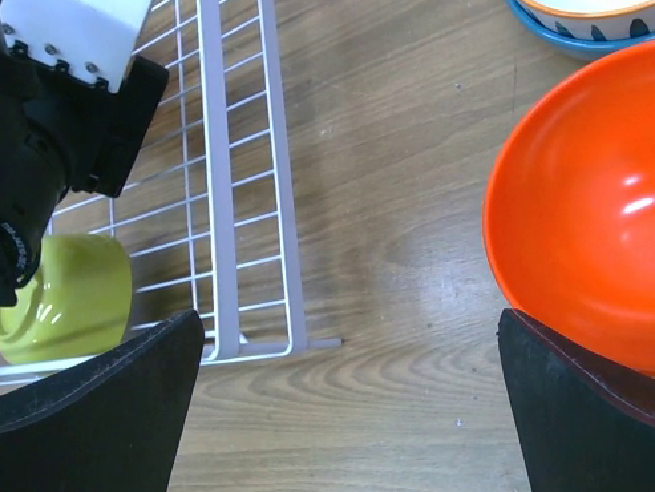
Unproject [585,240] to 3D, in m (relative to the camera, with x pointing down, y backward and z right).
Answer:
(-0.002, -0.202, 0.104)

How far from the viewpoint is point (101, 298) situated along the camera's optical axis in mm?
360

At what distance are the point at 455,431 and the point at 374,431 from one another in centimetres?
5.2

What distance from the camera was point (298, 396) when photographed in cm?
34.6

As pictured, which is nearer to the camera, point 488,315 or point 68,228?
point 488,315

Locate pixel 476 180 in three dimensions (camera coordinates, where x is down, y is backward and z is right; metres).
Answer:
(-0.037, -0.291, 0.085)

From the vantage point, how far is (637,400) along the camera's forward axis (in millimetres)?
77

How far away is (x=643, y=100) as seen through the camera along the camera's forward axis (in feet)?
0.591

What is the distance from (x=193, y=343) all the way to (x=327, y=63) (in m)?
0.267

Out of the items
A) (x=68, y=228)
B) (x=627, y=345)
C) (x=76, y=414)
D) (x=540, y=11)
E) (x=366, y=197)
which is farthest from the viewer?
(x=68, y=228)

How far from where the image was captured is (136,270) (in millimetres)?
454

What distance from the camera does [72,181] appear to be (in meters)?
0.322

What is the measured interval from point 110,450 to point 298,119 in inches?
11.82

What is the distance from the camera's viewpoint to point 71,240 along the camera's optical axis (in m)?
0.377

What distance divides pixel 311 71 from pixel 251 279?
0.153m

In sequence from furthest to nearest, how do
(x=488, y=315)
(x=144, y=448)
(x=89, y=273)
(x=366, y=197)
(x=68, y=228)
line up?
(x=68, y=228)
(x=89, y=273)
(x=366, y=197)
(x=488, y=315)
(x=144, y=448)

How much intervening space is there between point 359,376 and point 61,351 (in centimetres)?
19.4

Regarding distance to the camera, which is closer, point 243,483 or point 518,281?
point 518,281

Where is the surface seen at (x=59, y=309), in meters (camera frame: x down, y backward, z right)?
(0.041, -0.346, -0.172)

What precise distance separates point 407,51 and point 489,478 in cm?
25.6

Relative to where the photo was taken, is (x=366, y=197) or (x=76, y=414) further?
(x=366, y=197)

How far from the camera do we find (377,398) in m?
0.313

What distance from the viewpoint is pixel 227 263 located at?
9.90 inches
